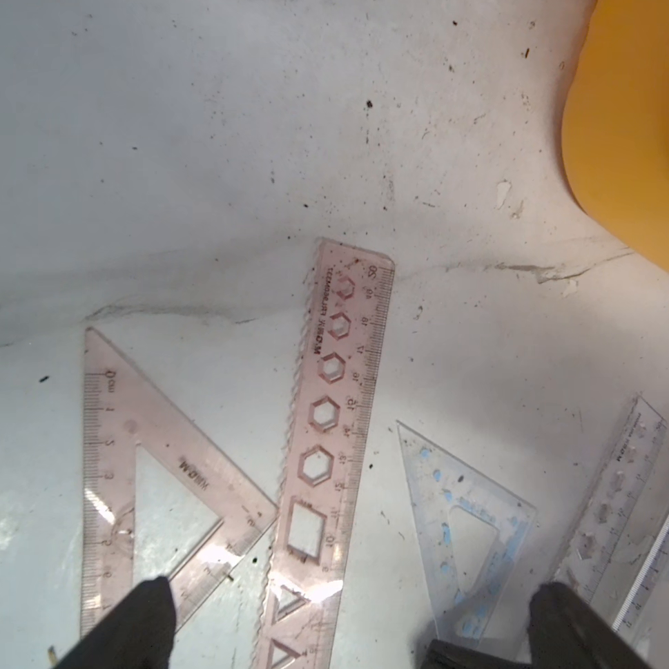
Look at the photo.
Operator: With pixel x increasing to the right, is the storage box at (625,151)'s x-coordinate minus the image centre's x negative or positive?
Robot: positive
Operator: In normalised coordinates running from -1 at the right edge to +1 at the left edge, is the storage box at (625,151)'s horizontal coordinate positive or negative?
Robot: negative
